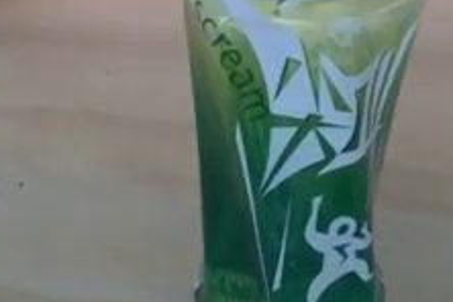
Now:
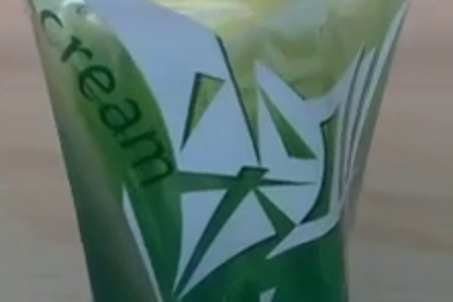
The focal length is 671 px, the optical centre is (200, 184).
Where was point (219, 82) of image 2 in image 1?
[299, 63]
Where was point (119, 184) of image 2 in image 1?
[235, 120]
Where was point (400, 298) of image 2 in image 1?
[423, 248]
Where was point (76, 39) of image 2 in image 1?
[222, 35]
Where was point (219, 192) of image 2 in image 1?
[293, 129]
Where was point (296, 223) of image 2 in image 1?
[338, 152]
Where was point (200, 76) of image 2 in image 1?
[289, 59]
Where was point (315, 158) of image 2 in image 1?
[351, 112]
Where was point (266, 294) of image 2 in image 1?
[316, 199]
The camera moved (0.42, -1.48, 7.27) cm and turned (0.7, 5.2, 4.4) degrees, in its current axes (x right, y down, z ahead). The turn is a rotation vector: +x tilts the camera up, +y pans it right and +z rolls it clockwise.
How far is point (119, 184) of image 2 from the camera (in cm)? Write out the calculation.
Same point in image 1: (235, 120)
Lens distortion: small
Without the rotation = (235, 120) rotated by (-0.7, -5.2, -4.4) degrees = (169, 128)
Shift in y = 128 − 184 = -56 px
Pixels from centre = 128 − 184 = -56 px
Depth = (focal length × move down − pixels from centre × move ahead) ÷ shift = (671 × (-1.48) − (-56) × 7.27) ÷ (-56) = (-993.08 − (-407.12)) ÷ (-56) = -585.96 ÷ (-56) = 10.5 cm
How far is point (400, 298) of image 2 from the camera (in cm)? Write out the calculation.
Same point in image 1: (423, 248)
Lens distortion: small
Without the rotation = (423, 248) rotated by (-0.7, -5.2, -4.4) degrees = (362, 240)
Shift in y = 240 − 298 = -58 px
Pixels from centre = 240 − 184 = 56 px
Depth = (focal length × move down − pixels from centre × move ahead) ÷ shift = (671 × (-1.48) − 56 × 7.27) ÷ (-58) = (-993.08 − 407.12) ÷ (-58) = -1400.2 ÷ (-58) = 24.1 cm
